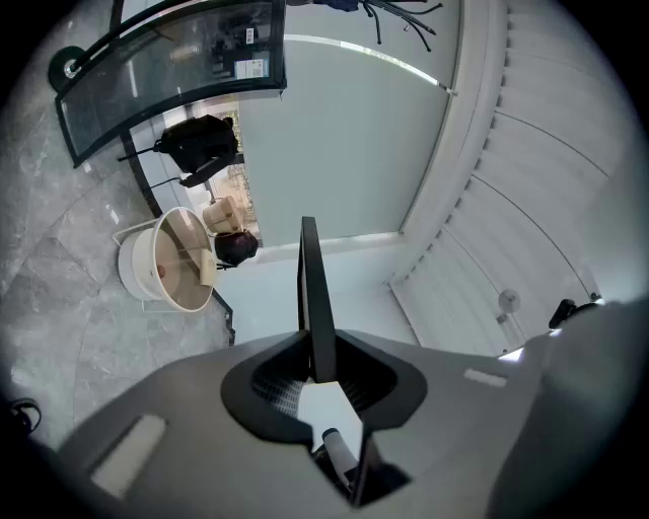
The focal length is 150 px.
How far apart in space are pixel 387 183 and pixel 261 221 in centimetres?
129.4

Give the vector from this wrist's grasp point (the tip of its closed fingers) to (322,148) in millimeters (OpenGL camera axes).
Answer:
(-17, 880, -905)

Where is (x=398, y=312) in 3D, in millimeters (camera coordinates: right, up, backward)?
(1270, -950, -2408)

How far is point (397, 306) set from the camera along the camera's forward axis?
8.130ft

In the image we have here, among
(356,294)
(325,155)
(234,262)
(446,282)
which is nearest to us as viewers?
(325,155)

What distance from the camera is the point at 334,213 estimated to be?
1510mm

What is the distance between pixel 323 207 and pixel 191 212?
107.9cm

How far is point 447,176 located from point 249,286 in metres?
2.52

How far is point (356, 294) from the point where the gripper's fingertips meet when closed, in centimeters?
257.1

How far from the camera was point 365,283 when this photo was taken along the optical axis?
2.47 meters

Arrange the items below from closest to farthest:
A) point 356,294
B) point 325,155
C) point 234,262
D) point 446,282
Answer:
point 325,155 → point 234,262 → point 446,282 → point 356,294

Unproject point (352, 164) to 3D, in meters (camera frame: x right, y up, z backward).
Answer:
(0.238, 0.787, -1.168)

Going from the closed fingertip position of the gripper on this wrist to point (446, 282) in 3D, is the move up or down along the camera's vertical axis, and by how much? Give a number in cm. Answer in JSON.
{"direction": "down", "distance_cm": 27.0}

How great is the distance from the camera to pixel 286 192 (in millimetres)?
1205

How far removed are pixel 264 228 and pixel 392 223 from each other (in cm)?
153.9

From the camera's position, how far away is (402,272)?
7.611ft

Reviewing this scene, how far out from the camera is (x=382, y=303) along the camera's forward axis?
249.9 centimetres

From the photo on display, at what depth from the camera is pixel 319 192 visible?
1293 millimetres

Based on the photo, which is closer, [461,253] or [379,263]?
[461,253]

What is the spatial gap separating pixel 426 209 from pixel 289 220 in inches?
61.46

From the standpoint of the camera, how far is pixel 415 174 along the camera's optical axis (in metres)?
1.37

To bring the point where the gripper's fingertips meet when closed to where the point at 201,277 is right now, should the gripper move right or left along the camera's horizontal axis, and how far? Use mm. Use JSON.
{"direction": "left", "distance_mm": 769}

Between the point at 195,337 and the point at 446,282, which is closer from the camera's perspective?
the point at 195,337

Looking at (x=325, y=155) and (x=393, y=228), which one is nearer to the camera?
(x=325, y=155)

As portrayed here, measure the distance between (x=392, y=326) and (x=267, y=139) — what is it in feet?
9.29

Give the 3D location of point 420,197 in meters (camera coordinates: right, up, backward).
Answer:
(1.127, 0.712, -1.559)

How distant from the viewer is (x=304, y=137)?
3.028 ft
